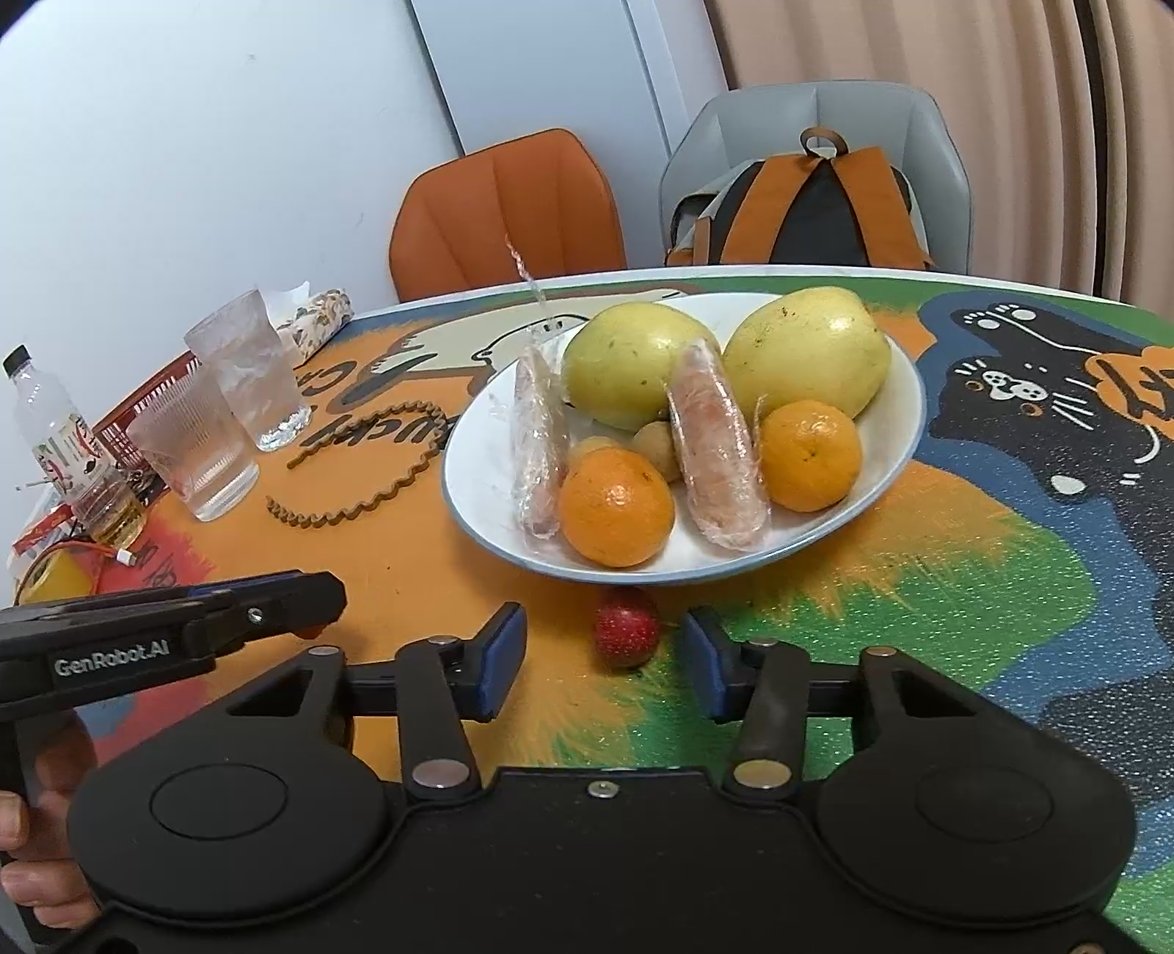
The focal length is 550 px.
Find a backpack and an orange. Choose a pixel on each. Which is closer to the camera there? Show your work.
Backpack: at (805, 207), depth ≈ 59.3 cm
Orange: at (808, 445), depth ≈ 17.4 cm
Depths: 17.4 < 59.3
Closer: orange
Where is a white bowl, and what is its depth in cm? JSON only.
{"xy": [478, 472], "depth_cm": 23.3}
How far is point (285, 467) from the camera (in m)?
0.376
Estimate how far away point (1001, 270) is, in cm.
108.3
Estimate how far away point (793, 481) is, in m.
0.176
